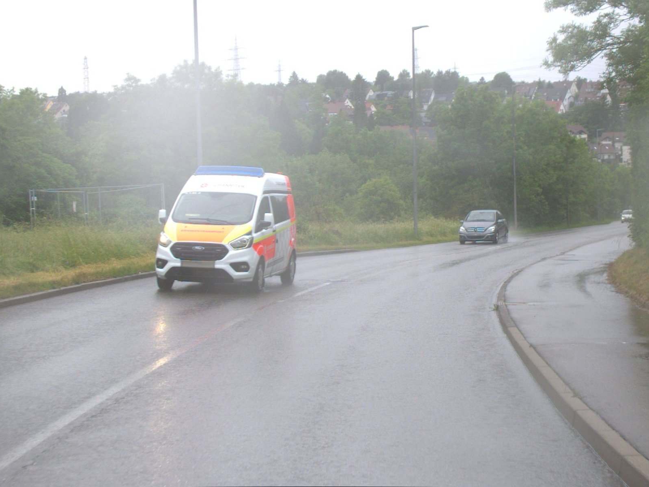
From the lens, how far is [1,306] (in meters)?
19.9

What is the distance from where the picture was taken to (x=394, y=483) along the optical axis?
824cm

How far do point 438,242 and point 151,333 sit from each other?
156ft

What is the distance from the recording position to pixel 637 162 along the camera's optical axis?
3806 cm

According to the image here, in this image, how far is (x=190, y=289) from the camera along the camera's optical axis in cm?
2600

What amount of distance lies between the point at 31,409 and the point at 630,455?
188 inches

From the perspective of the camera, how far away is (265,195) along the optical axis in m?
27.3

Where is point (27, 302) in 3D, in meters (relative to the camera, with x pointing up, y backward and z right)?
(-0.90, -21.25, -4.55)

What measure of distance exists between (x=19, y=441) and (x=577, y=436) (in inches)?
155

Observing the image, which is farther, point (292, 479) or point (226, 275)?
point (226, 275)

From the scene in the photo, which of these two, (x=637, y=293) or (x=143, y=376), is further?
(x=637, y=293)

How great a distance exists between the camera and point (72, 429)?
384 inches

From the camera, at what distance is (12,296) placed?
829 inches

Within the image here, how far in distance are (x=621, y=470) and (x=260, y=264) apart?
17.9m

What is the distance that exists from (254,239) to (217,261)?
860 millimetres

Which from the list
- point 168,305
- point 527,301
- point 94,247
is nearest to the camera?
point 168,305

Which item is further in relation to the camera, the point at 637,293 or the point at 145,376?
the point at 637,293

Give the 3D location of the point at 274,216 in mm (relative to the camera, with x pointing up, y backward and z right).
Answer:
(507, -26831, -960)

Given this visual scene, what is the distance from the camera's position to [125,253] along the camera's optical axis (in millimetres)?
31777

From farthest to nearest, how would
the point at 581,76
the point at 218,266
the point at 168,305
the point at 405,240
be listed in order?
the point at 405,240 → the point at 581,76 → the point at 218,266 → the point at 168,305

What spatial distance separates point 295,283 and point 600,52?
1335cm

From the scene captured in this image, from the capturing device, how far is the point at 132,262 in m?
30.6

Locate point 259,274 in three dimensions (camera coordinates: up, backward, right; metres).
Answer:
(-0.57, -26.01, -1.21)
